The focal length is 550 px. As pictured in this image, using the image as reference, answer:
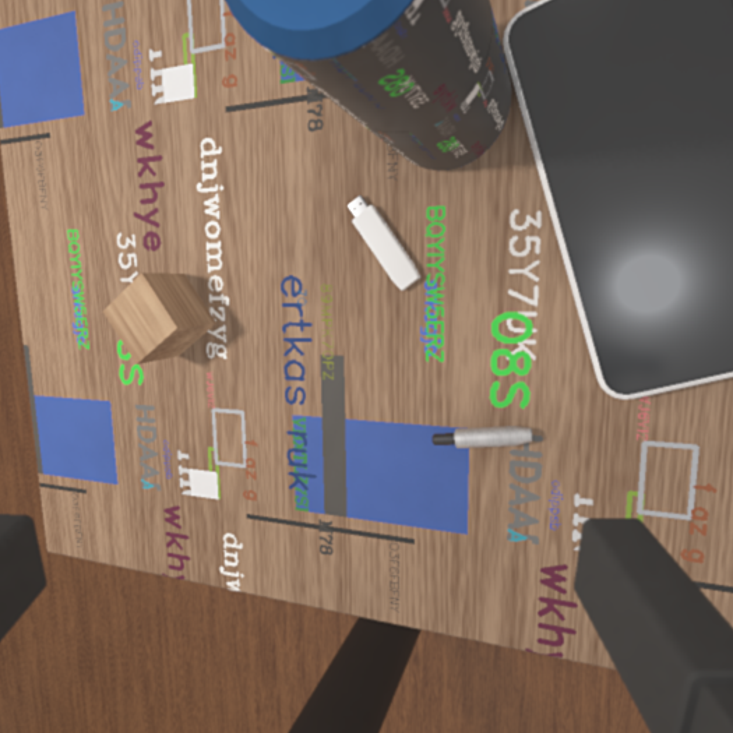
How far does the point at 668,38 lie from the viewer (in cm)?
19.8

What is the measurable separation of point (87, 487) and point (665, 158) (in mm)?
348

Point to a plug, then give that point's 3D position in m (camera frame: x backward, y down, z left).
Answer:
(485, 437), at (-0.240, 0.031, -0.052)

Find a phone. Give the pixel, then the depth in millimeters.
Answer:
(645, 172), 206 millimeters

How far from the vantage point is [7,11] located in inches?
11.96

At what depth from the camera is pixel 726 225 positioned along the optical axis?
0.655 feet

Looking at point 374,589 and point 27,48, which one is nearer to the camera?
point 374,589

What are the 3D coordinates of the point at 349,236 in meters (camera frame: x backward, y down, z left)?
(-0.256, -0.061, 0.008)

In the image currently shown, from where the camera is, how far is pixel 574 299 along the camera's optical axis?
0.228 meters

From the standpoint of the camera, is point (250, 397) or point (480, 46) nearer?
point (480, 46)

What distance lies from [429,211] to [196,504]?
0.205 metres

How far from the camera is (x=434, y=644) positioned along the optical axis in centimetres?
106.8

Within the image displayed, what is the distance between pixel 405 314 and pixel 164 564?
212 millimetres

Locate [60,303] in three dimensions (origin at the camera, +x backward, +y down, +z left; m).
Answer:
(-0.322, -0.037, 0.181)

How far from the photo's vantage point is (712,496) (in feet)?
0.725

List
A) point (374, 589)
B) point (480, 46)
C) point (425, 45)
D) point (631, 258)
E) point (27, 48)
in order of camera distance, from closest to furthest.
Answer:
1. point (425, 45)
2. point (480, 46)
3. point (631, 258)
4. point (374, 589)
5. point (27, 48)

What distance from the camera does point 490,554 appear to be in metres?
0.255

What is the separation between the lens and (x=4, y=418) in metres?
1.384

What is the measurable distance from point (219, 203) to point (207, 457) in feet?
0.447

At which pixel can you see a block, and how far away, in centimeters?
(158, 316), 26.0 centimeters

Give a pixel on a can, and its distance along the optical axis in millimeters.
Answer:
(391, 59), 123 millimeters
